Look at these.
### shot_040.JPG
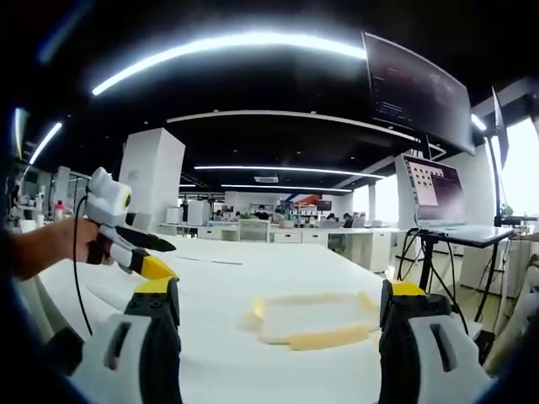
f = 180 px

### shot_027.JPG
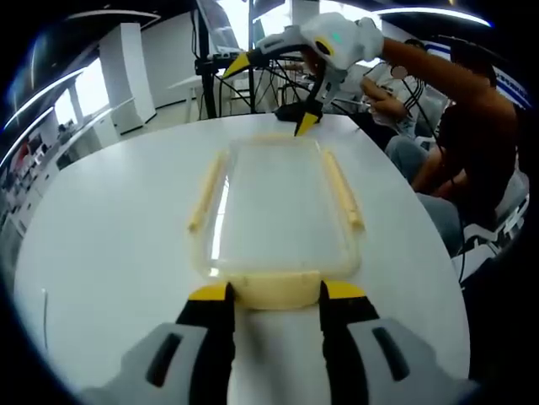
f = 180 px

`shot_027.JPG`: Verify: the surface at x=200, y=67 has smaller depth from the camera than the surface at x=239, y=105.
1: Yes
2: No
1
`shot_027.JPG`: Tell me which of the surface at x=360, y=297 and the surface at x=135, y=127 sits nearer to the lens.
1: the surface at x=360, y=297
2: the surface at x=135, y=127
1
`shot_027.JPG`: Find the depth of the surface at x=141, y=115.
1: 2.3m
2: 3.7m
1
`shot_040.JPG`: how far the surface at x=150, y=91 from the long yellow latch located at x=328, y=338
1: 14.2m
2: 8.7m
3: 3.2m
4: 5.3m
3
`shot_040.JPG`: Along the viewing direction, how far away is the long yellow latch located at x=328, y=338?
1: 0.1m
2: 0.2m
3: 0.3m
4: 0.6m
2
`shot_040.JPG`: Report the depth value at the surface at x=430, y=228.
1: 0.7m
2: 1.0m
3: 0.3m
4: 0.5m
3
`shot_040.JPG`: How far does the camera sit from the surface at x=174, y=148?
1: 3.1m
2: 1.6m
1
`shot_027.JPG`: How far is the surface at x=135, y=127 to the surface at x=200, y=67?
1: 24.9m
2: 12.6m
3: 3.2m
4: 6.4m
3
